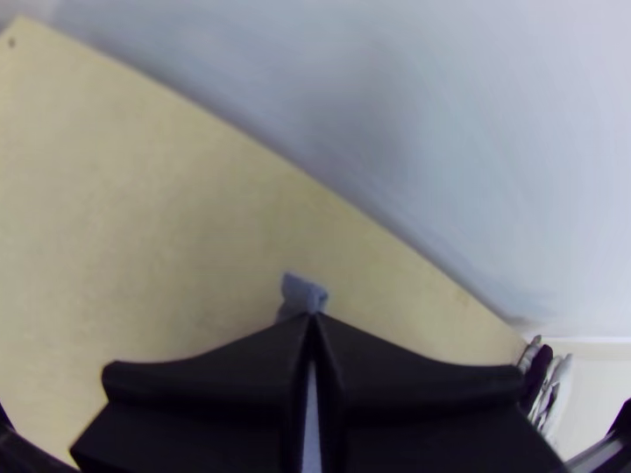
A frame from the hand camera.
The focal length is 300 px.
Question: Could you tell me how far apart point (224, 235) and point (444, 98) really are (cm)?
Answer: approximately 21.2cm

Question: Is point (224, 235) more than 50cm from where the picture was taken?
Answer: no

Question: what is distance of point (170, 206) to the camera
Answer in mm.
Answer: approximately 187mm

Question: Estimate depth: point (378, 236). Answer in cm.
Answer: approximately 29.5cm

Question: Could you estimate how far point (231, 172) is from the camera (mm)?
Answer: approximately 216mm

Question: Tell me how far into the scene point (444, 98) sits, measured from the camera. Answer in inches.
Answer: approximately 8.8in

